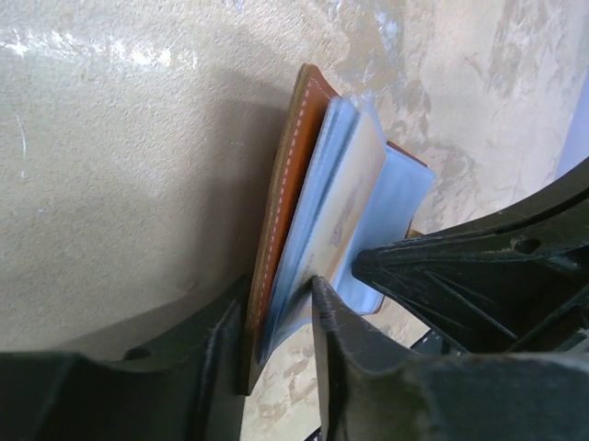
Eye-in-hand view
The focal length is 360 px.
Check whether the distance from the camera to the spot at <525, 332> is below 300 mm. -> yes
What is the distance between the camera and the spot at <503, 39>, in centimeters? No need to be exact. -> about 27 cm
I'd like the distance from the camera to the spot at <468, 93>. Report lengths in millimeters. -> about 252 mm
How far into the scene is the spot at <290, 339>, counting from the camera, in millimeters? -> about 185 mm
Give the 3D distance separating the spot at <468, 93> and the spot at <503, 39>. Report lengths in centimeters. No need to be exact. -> about 6 cm
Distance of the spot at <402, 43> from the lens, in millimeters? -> about 179 mm
